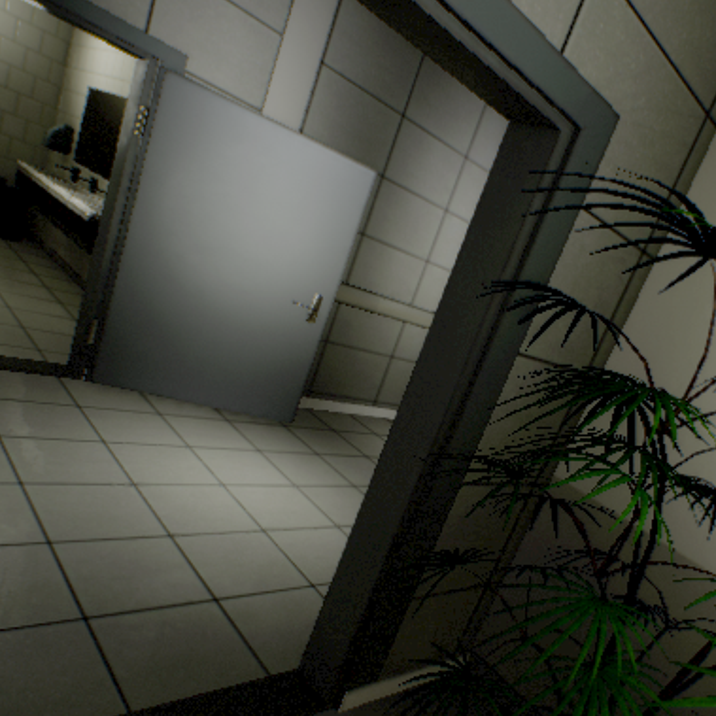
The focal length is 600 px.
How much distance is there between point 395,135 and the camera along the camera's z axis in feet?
17.3

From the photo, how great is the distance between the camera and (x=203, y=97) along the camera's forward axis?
4189 millimetres

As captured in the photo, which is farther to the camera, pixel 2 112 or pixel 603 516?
pixel 2 112

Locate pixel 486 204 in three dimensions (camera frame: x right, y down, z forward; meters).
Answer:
(0.40, -0.45, 1.89)

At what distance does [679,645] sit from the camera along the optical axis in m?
1.89

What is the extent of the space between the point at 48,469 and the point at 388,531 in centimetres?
201

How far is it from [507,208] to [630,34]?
559mm

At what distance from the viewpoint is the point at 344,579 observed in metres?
2.10

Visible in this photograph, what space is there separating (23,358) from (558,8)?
4.15m

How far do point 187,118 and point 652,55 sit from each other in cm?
308

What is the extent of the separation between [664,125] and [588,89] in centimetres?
46

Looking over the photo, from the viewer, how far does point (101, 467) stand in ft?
11.0

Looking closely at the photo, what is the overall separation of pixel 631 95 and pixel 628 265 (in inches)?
22.3

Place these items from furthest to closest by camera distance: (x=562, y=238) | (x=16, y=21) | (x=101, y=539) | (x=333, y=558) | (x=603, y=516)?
(x=16, y=21), (x=333, y=558), (x=101, y=539), (x=603, y=516), (x=562, y=238)

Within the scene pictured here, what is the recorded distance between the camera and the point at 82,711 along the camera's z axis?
1829 mm

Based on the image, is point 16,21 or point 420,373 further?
point 16,21

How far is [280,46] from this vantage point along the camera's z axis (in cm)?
451

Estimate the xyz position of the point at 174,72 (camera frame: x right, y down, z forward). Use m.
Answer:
(-1.06, -1.68, 4.16)

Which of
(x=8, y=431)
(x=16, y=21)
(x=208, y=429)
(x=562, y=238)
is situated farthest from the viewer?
(x=16, y=21)

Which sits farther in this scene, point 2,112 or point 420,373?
point 2,112

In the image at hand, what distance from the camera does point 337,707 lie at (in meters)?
2.10

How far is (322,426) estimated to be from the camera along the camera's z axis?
533cm

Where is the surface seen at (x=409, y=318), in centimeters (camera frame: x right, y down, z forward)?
(53, -35, 598)
